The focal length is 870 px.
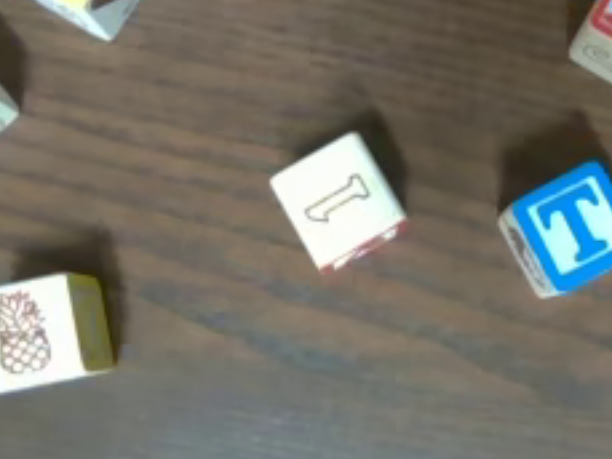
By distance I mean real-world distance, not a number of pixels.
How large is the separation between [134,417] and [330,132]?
0.111 m

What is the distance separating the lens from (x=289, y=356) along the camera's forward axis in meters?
0.279

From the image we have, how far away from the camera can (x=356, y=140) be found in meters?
0.255

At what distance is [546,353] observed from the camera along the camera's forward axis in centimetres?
27.2

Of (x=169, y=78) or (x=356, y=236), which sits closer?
(x=356, y=236)

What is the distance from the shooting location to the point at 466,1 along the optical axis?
0.289m

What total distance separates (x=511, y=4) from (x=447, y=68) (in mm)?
31

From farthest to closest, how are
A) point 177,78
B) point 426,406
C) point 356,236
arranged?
point 177,78, point 426,406, point 356,236

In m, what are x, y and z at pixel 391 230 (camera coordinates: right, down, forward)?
(0.026, 0.001, 0.259)

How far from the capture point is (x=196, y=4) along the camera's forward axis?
0.297 m

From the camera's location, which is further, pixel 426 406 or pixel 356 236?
pixel 426 406

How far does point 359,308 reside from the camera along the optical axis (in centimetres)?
27.9

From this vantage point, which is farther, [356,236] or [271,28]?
[271,28]

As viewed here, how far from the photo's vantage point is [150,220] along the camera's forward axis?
0.948 feet

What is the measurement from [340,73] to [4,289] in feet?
0.405

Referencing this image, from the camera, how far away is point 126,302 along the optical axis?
11.27 inches

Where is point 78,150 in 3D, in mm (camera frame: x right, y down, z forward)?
(-73, -25, 294)

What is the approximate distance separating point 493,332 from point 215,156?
4.21 inches

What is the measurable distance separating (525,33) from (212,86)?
10.5 cm

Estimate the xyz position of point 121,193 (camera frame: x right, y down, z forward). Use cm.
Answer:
(-5.9, -1.1, 29.1)

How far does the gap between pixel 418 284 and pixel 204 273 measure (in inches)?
2.71

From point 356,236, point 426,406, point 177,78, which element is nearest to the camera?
point 356,236

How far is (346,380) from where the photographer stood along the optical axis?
277 mm
